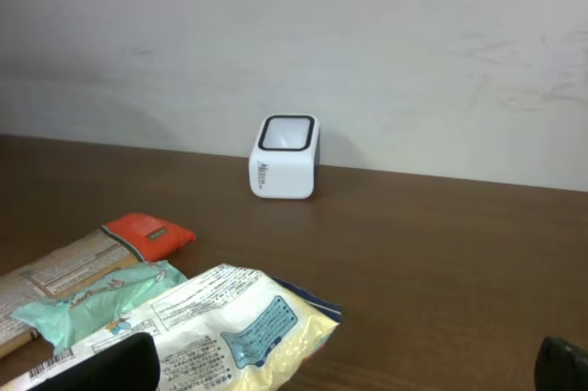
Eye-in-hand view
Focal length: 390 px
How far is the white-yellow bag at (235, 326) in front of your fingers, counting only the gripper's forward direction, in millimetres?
Roughly 160 mm ahead of the tips.
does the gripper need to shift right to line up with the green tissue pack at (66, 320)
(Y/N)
N
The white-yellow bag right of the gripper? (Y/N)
N
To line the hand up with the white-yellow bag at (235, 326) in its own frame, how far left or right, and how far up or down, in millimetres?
It's 85 mm left and 130 mm down.
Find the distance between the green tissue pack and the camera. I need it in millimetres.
I'd estimate 287 mm.
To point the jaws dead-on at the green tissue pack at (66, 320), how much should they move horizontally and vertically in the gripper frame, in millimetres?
You'd move 210 mm left and 121 mm down.
